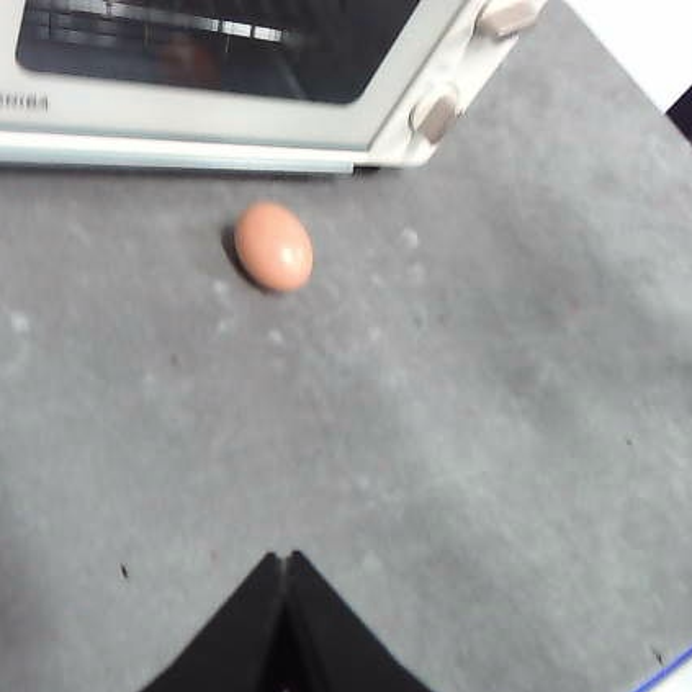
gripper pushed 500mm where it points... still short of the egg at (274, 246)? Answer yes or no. no
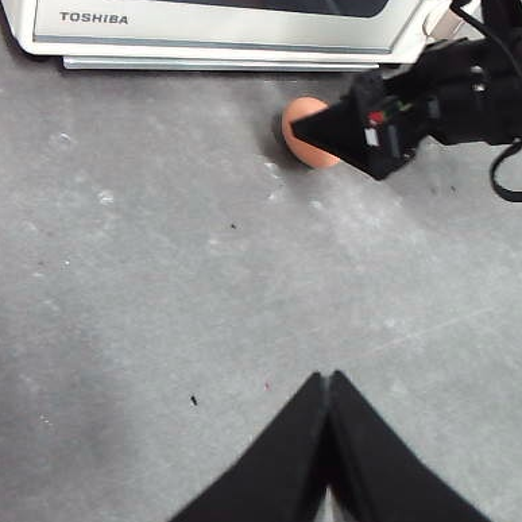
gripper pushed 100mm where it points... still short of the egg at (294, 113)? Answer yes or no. yes
